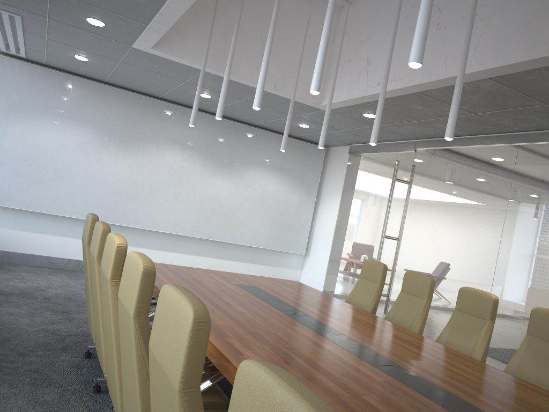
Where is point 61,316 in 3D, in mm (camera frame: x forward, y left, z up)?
(5822, 2610, -1356)

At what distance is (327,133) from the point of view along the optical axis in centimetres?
933

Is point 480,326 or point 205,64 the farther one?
point 205,64

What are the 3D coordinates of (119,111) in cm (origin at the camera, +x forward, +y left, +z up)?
(876, 285, 174)

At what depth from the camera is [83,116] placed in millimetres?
8500

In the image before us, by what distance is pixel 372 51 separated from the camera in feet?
20.6

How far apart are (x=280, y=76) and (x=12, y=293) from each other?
477cm

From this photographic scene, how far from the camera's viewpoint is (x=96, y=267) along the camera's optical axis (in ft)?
11.9

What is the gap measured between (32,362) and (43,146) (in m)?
5.00

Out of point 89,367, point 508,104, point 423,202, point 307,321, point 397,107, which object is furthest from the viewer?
point 423,202

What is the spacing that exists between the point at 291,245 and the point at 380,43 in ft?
17.9

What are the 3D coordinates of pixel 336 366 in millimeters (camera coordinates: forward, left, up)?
(2921, -384, -987)

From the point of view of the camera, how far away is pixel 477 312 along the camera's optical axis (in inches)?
181

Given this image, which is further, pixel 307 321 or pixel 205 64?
pixel 205 64

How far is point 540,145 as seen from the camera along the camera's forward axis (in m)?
6.28

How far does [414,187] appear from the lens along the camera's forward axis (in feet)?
26.9

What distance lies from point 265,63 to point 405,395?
2.93 metres

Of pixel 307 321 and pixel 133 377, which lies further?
pixel 307 321

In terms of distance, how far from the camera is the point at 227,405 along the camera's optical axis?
3.21 metres

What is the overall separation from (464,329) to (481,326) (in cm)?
18

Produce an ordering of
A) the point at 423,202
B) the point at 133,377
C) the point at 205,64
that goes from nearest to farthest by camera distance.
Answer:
the point at 133,377
the point at 205,64
the point at 423,202

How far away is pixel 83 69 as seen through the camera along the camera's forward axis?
7995 millimetres

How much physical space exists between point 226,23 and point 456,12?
2.97 meters
